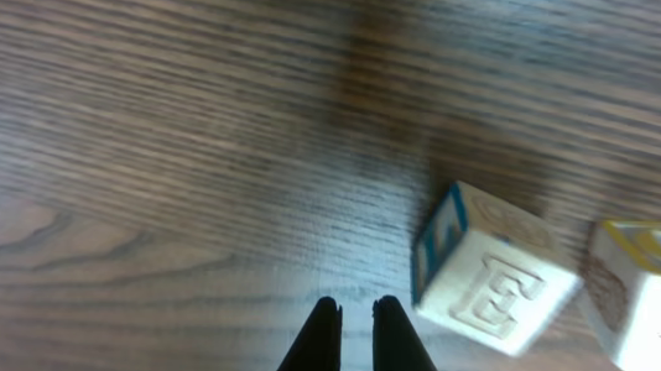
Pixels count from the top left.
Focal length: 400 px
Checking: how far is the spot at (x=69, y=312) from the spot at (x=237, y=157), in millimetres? It comes to 103 millimetres.
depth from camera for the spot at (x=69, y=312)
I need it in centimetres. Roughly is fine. I'd estimate 17 centimetres.
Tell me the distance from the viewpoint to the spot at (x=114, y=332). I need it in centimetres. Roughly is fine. The spot at (x=114, y=332) sits about 17 centimetres away.
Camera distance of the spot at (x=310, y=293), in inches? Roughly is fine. 6 inches, roughly.
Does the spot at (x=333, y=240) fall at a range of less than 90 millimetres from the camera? No
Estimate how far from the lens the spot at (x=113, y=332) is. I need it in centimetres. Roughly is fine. I'd estimate 17 centimetres.
